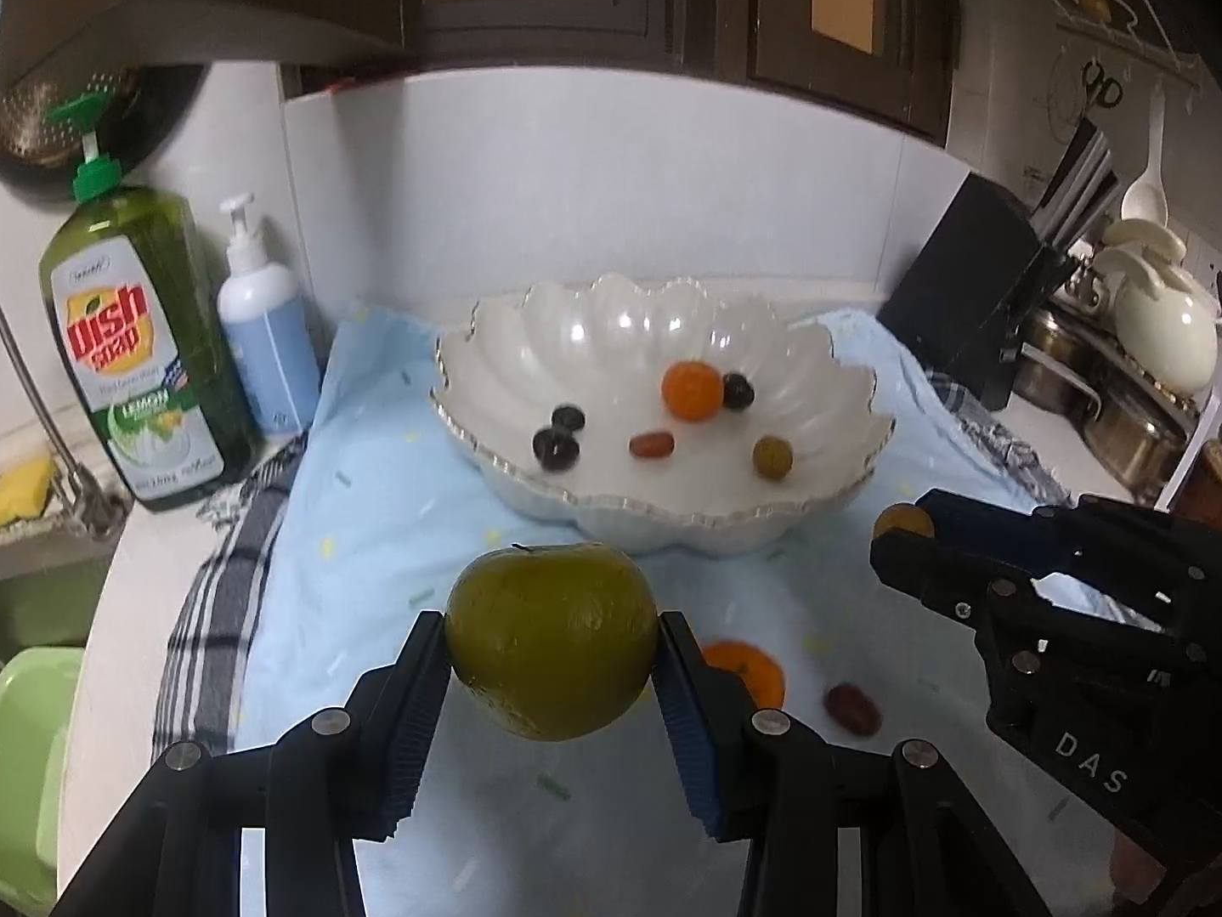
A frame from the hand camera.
(1) How wide is the big green fruit where the fingers would close on it? Round it.
Solution: The breadth of the big green fruit is about 4 cm.
(2) From where this photo was taken, how far away is the blue cloth? Round it.
Solution: The blue cloth lies at roughly 27 cm from the camera.
(3) How far is the scalloped white bowl at (828, 371) away from the big green fruit at (552, 653)? Round it.
Solution: The vector from the scalloped white bowl to the big green fruit has a length of 33 cm.
